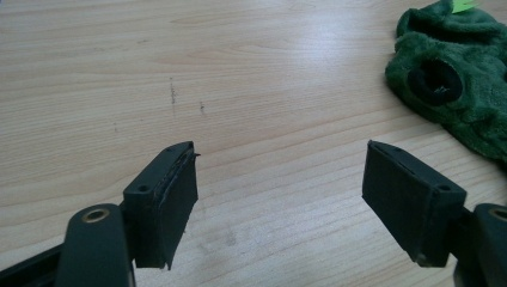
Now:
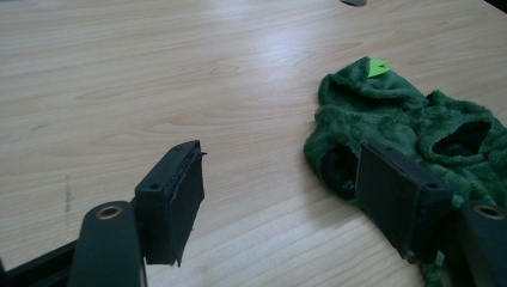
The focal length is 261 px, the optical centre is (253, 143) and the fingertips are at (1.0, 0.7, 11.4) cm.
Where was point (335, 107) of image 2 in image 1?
[419, 34]
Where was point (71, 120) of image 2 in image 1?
[169, 37]
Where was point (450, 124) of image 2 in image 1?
out of view
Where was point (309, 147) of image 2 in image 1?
[391, 68]
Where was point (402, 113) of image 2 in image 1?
[490, 45]
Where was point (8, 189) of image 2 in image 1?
[125, 83]
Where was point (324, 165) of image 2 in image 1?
[412, 77]
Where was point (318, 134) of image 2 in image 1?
[401, 57]
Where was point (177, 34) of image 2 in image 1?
out of view
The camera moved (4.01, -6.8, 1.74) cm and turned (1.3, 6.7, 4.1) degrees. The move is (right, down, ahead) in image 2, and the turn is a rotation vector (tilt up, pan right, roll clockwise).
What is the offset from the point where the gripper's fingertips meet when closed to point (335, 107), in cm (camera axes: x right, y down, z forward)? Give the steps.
In image 1: (419, 34)
Lens distortion: small
Without the rotation = (419, 34) rotated by (-1.3, -6.7, -4.1) degrees = (370, 38)
Parallax in y = 38 − 107 = -69 px
Pixels from centre = 38 − 143 = -105 px
Depth = (focal length × move down − pixels from centre × move ahead) ÷ parallax = (261 × (-6.8) − (-105) × 1.74) ÷ (-69) = (-1774.8 − (-182.7)) ÷ (-69) = -1592.1 ÷ (-69) = 23.1 cm
Right of the camera = (x − centre x) × depth ÷ focal length = (335 − 253) × 23.1 ÷ 261 = 7.3 cm
Down from the camera = (y − centre y) × depth ÷ focal length = (107 − 143) × 23.1 ÷ 261 = -3.2 cm
From the fingertips = (right, down, depth) − fingertips = (7.3, -3.2, 23.1) − (1.0, 0.7, 11.4) = (6.3, -3.9, 11.7) cm
Would the fingertips close on that exact spot? no
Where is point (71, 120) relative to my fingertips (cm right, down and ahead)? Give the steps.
In image 1: (169, 37)
Lens distortion: small
Without the rotation = (169, 37) rotated by (-1.3, -6.7, -4.1) degrees = (127, 47)
Parallax in y = 47 − 120 = -73 px
Pixels from centre = 47 − 143 = -96 px
Depth = (focal length × move down − pixels from centre × move ahead) ÷ parallax = (261 × (-6.8) − (-96) × 1.74) ÷ (-73) = (-1774.8 − (-167.04)) ÷ (-73) = -1607.76 ÷ (-73) = 22.0 cm
Right of the camera ≈ -15.6 cm
Down from the camera ≈ -2.0 cm
From the fingertips = (right, down, depth) − fingertips = (-15.6, -2.0, 22.0) − (1.0, 0.7, 11.4) = (-16.6, -2.7, 10.6) cm
Would the fingertips close on that exact spot? no
